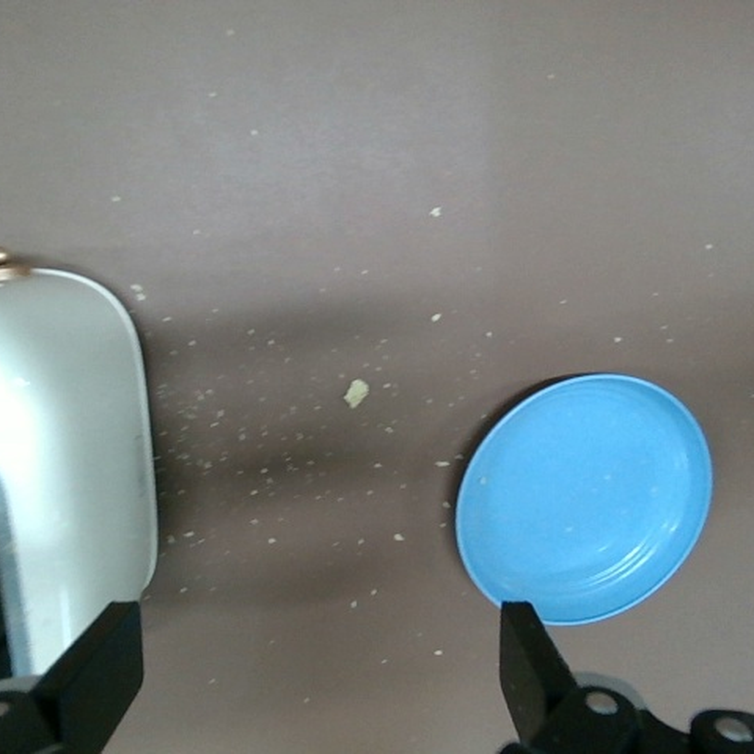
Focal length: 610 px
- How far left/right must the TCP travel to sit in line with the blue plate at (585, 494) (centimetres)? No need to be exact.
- 18 cm to the right, roughly.
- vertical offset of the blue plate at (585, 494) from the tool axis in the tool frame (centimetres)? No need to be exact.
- Go 5 cm down.
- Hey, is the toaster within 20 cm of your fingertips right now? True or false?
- True.
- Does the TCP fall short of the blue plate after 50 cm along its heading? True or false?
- False.
